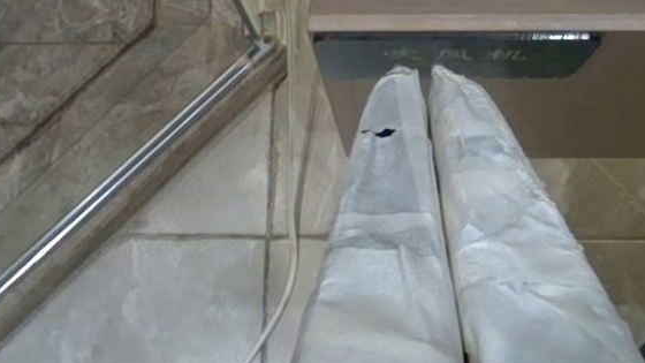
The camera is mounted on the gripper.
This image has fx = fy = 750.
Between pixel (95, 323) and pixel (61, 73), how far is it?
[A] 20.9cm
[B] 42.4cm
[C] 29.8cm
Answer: A
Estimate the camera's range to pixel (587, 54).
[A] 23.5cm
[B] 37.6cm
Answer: A
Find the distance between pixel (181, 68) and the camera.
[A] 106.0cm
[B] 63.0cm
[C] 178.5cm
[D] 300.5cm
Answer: B
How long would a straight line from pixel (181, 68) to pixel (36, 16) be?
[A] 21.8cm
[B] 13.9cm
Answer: B
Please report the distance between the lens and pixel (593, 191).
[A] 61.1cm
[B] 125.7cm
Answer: A
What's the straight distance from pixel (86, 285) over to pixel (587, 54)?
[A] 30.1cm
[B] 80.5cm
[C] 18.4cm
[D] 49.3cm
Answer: D
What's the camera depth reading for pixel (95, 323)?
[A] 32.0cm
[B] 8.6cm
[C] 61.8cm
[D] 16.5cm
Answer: C
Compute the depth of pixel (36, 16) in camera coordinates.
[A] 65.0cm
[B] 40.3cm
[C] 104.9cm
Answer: A
